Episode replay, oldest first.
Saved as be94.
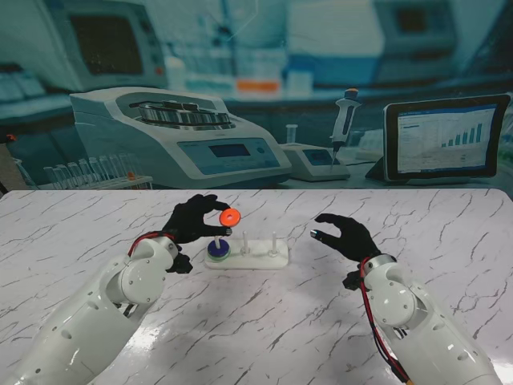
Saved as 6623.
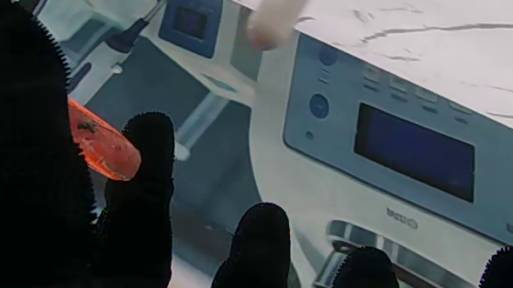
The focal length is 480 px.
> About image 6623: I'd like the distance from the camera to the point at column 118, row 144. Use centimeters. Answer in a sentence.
The point at column 118, row 144 lies at roughly 12.5 cm from the camera.
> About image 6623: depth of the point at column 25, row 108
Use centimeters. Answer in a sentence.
The point at column 25, row 108 is at a depth of 7.1 cm.
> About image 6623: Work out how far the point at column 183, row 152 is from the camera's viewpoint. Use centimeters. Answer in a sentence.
The point at column 183, row 152 appears at a camera distance of 55.1 cm.
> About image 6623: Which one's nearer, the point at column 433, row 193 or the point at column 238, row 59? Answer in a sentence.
Between the point at column 433, row 193 and the point at column 238, row 59, the lens is nearest to the point at column 433, row 193.
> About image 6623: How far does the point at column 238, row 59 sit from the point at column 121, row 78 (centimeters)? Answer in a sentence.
In the real scene, the point at column 121, row 78 and the point at column 238, row 59 are separated by 15.5 cm, point to point.
